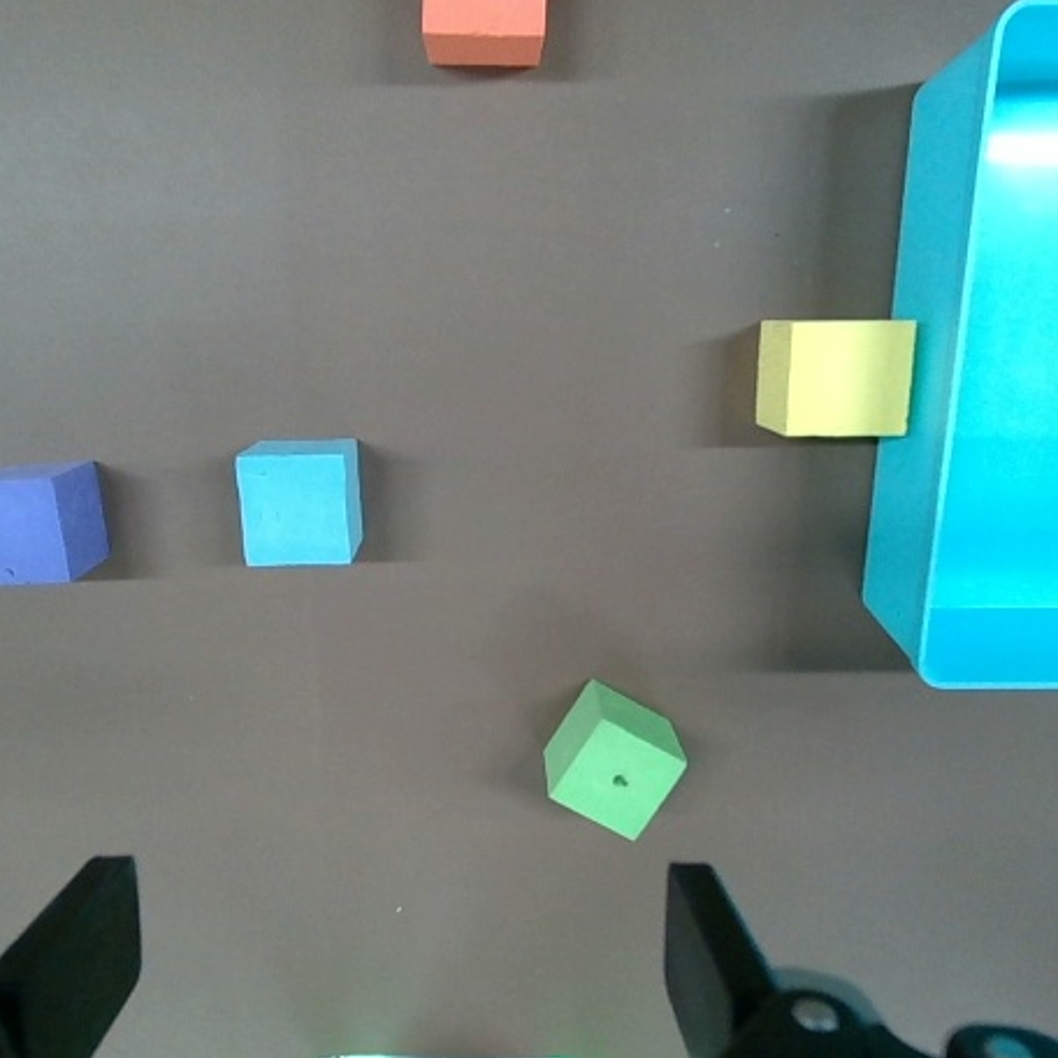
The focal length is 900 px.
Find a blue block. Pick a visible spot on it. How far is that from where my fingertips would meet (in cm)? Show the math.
Where the fingertips would meet: pixel (410, 882), depth: about 16.4 cm
Blue block: pixel (295, 483), depth: about 48.7 cm
Forward = object depth - fingertip depth = 48.7 - 16.4 = 32.3 cm
Right of the fingertips: about -8.3 cm
Down from the fingertips: about -9.9 cm
Total distance = sqrt(forward^2 + right^2 + down^2) = sqrt(32.3^2 + (-8.3)^2 + (-9.9)^2) = 34.8 cm
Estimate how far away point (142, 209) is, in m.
0.51
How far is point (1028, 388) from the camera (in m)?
0.52
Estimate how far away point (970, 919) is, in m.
0.61
